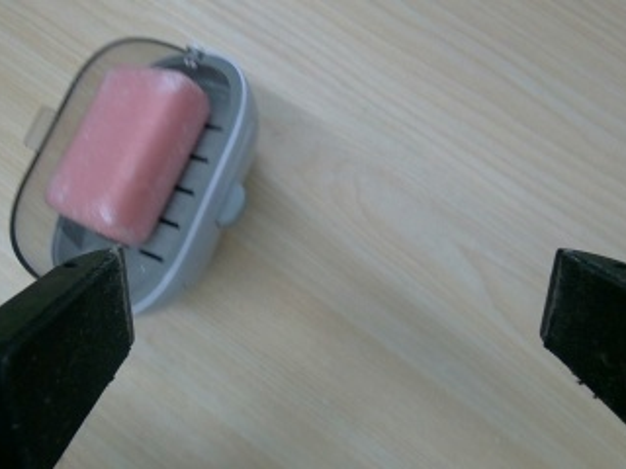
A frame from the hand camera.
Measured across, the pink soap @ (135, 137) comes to 4.8 cm.
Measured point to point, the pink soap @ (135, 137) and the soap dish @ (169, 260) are 5.4 cm apart.
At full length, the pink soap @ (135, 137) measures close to 7.4 cm.
